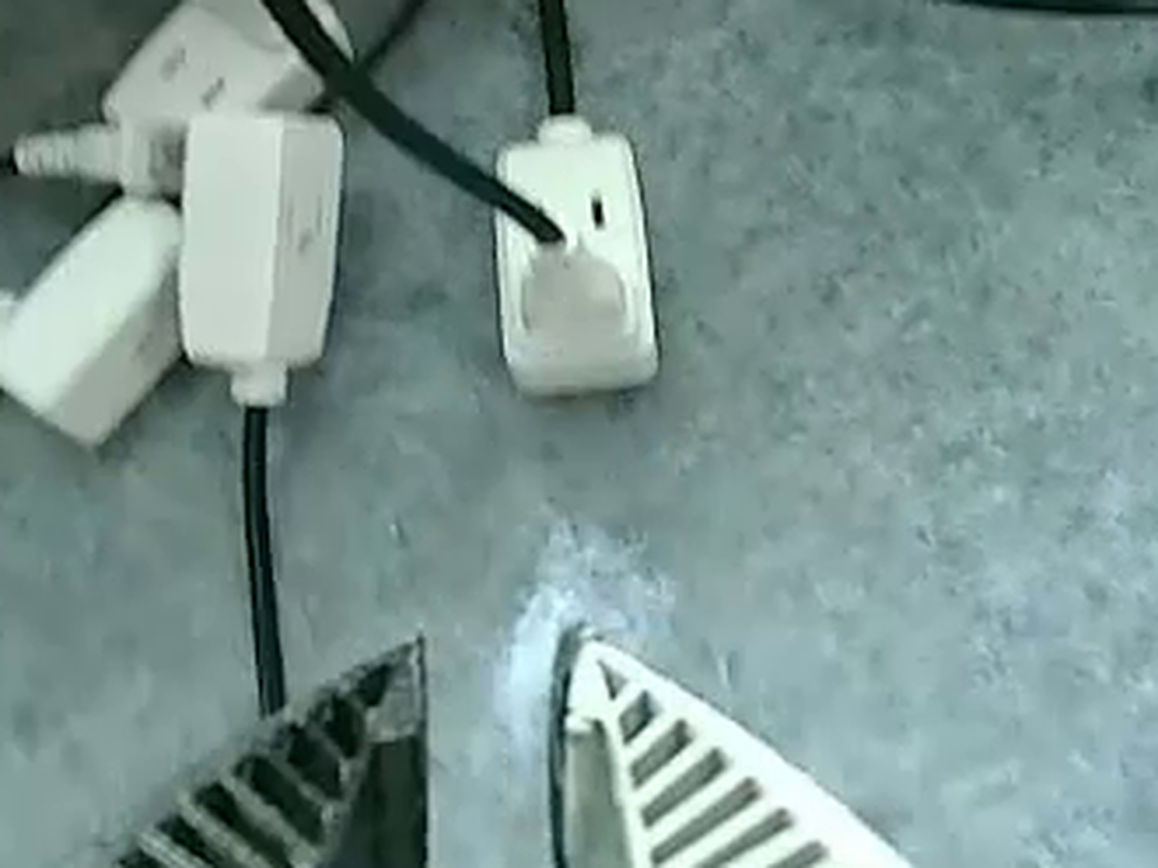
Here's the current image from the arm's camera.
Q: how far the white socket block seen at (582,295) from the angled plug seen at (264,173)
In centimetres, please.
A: 6.5
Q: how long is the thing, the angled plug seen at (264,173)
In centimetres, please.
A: 5.6
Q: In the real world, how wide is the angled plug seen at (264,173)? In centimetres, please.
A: 3.0
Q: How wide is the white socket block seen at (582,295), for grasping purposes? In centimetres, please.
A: 2.9
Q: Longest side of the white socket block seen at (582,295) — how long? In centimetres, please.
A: 5.7
